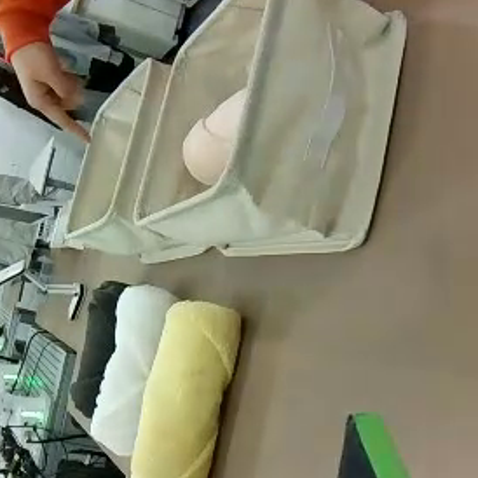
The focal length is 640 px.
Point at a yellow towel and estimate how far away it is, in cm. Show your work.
Pixel: (196, 361)
Edges: (143, 398), (219, 416)
Apparent span = sqrt((219 - 143)^2 + (416 - 398)^2) = 78 px
Physical span: about 7.9 cm
Depth = focal length * physical span / apparent span = 640 * 7.9 / 78 = 64.8 cm
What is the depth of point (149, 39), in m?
4.210
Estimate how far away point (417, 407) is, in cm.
38.8
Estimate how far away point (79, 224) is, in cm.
99.0
